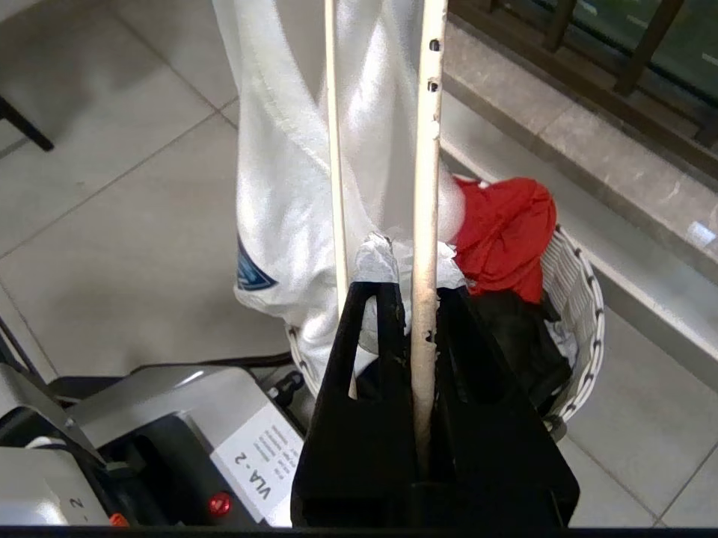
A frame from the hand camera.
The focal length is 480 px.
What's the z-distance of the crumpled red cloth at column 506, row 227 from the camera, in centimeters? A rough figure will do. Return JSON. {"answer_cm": 57}
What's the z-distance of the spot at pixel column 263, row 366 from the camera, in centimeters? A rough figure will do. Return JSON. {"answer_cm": 90}
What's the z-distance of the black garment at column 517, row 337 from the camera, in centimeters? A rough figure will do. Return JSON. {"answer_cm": 56}
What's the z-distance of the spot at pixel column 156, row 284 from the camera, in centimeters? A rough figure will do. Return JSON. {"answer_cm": 106}
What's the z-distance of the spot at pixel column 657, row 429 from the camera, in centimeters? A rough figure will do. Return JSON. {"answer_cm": 78}
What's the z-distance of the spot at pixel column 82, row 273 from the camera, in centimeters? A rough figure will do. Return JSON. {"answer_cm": 110}
